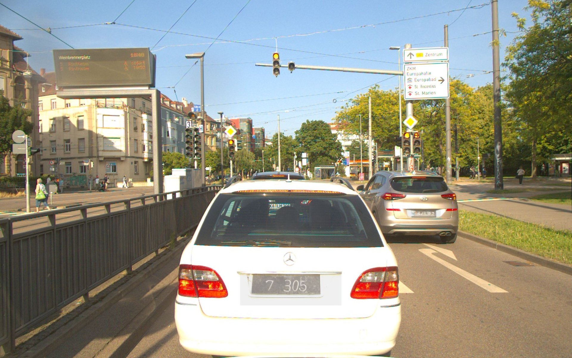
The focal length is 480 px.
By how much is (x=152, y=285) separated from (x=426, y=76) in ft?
50.7

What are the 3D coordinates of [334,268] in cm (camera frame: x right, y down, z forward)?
(30, 61, 331)

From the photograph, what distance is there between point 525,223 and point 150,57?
1009 cm

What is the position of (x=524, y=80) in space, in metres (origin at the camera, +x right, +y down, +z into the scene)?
(11.83, -4.62, 24.34)

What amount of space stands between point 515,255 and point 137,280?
24.0ft

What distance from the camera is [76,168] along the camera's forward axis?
2943 inches

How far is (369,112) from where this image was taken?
219ft

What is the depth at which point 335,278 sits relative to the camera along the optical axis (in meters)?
3.32

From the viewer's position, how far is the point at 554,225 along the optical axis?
469 inches

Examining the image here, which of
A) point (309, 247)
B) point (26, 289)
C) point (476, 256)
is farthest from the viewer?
point (476, 256)

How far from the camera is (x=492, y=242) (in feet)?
35.2

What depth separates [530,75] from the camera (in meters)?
21.9

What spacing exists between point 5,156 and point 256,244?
2169 inches

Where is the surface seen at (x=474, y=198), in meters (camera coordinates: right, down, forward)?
(9.22, 1.08, 24.12)

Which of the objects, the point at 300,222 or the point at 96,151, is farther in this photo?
the point at 96,151

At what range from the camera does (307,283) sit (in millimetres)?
3106

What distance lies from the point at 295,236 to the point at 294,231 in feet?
0.65

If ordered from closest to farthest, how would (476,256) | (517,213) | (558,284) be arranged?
(558,284)
(476,256)
(517,213)

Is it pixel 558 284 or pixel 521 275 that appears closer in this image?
pixel 558 284

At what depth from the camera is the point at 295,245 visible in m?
3.28

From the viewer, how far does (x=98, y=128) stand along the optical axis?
72.8 meters

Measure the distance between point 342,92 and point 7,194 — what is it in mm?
31054

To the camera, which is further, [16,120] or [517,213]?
[16,120]
